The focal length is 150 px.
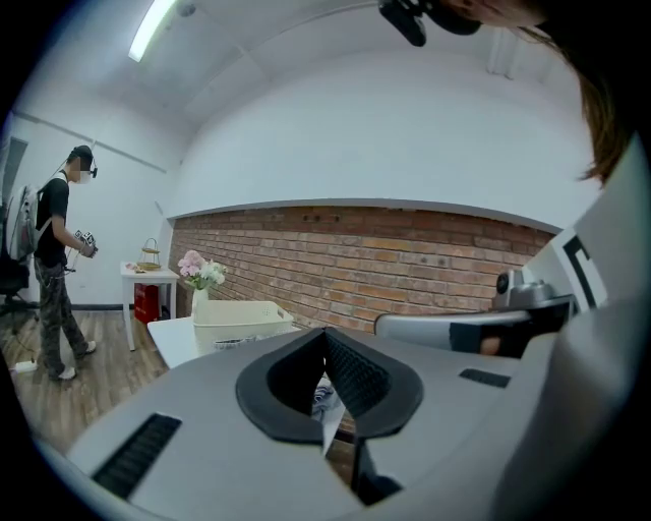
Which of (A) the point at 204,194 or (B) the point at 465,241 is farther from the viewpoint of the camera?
(A) the point at 204,194

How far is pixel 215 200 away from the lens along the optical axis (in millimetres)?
1056

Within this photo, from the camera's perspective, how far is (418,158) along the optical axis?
53.2 cm

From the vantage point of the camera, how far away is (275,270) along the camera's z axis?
0.921m

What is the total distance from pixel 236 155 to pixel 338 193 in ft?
3.372

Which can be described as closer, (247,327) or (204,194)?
(247,327)

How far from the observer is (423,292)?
0.613 m

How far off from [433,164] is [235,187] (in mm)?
1197

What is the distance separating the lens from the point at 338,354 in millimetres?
90

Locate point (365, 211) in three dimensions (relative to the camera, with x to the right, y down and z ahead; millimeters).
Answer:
(215, -236, 756)

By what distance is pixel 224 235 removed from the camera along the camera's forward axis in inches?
46.07

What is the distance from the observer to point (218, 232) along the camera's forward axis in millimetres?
1216

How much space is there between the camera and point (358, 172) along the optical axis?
631 millimetres

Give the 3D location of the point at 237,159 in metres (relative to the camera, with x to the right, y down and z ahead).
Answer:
(-0.691, -0.783, 1.009)

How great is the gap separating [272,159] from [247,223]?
1.616 feet

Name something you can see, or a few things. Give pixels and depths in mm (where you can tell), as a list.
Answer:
- basket (239, 320): 638 mm
- garment (323, 398)

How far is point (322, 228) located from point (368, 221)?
0.249m
